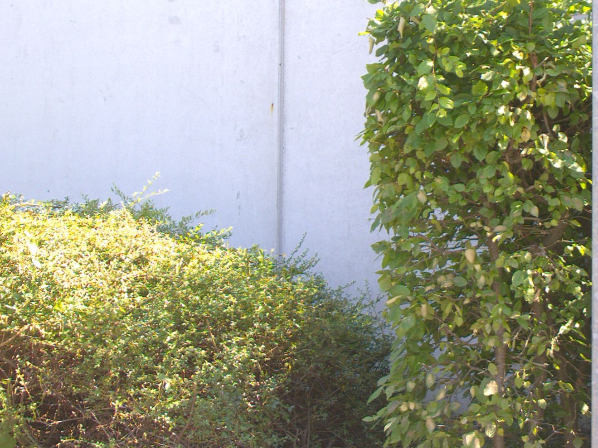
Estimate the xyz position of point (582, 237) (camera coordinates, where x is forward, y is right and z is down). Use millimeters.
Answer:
(5319, 967, 45)

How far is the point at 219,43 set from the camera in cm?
807

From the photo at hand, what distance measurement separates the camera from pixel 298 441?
6.18 m

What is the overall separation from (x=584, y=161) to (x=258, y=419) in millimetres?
1564

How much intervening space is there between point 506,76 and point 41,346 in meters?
1.85

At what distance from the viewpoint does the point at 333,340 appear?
20.3 ft

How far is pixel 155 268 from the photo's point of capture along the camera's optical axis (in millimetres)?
5879

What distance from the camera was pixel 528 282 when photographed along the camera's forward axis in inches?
192

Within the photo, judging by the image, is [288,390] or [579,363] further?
[288,390]

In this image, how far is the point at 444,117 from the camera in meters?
4.83

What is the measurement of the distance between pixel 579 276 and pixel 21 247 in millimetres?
2048

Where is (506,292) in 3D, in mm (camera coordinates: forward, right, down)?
(4993, 666, 220)

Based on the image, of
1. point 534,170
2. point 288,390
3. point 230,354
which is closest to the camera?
point 534,170

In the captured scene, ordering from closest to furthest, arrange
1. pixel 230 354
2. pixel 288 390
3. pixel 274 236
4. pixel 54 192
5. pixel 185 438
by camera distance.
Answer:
pixel 185 438, pixel 230 354, pixel 288 390, pixel 274 236, pixel 54 192

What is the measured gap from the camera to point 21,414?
5.50 meters

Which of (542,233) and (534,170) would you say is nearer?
(534,170)

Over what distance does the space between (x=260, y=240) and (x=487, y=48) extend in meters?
3.23

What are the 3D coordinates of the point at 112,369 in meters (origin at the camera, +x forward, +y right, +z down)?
(5.22, -0.63, 0.48)

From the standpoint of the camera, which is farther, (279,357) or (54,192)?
(54,192)

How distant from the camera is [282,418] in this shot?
552 centimetres

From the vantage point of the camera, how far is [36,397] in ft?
18.3

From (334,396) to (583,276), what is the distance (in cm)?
148

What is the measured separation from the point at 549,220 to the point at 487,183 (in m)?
0.34
